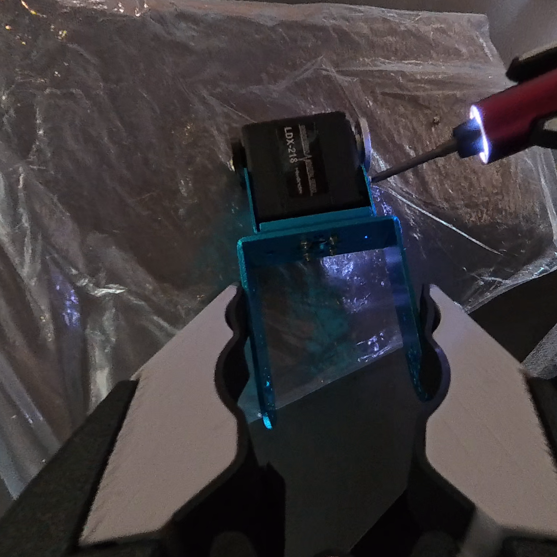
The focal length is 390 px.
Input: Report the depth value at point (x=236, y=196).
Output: About 0.169 meters from the camera.
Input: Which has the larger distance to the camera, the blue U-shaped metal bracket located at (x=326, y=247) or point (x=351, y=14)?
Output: My answer is point (x=351, y=14).
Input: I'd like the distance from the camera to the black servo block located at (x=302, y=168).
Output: The depth is 0.149 meters.
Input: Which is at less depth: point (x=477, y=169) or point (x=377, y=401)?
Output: Going with point (x=377, y=401).
